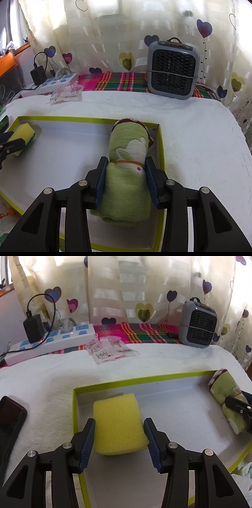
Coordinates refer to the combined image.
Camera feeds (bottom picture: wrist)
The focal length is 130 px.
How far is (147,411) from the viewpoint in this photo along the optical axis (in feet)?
0.52

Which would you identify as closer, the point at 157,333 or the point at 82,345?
the point at 82,345

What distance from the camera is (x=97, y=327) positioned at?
34.7 cm

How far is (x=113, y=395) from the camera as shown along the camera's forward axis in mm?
155

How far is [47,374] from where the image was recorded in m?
0.19

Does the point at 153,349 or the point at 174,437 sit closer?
the point at 174,437

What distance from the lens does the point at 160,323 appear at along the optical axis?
40.3 cm

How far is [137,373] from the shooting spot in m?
0.20

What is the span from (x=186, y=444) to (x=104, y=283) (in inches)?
14.99

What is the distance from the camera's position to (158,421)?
14.9cm

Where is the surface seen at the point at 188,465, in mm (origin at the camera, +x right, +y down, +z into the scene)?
(37, 47, 54)

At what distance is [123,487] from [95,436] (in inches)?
2.49

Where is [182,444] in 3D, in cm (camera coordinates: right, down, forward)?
(7.0, 7.5, 12.9)

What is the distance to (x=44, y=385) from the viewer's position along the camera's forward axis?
0.556 feet

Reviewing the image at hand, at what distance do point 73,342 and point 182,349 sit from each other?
0.27 m

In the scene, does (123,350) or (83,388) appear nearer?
(83,388)

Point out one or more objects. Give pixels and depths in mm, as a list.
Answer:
- yellow sponge (115, 411): 120 mm
- towel roll (223, 383): 161 mm
- grey heater (197, 326): 274 mm
- power strip (55, 338): 254 mm

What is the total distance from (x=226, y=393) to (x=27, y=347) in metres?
0.42
